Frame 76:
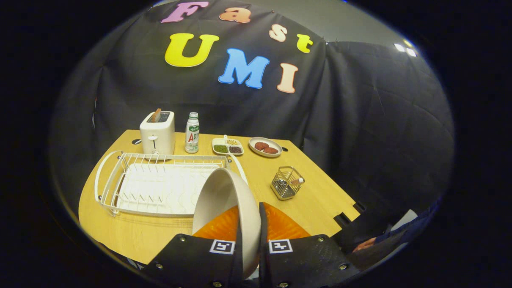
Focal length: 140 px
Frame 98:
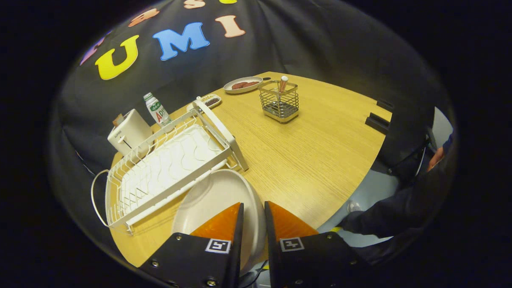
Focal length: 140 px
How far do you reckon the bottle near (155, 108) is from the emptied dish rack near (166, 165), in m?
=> About 0.254 metres.
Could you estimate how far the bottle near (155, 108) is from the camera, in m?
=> About 0.385 metres.
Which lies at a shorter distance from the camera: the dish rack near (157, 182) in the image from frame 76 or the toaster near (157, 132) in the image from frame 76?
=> The dish rack.
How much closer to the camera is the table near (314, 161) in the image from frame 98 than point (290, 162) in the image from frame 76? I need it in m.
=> 0.464 metres.
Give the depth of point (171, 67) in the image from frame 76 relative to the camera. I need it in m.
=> About 0.580 metres.
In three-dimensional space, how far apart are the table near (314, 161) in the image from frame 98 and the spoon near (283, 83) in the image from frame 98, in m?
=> About 0.203 metres.
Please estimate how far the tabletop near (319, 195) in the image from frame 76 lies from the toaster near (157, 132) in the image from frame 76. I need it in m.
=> About 0.669 metres.
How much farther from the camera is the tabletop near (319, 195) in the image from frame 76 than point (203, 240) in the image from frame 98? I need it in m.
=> 0.422 metres.
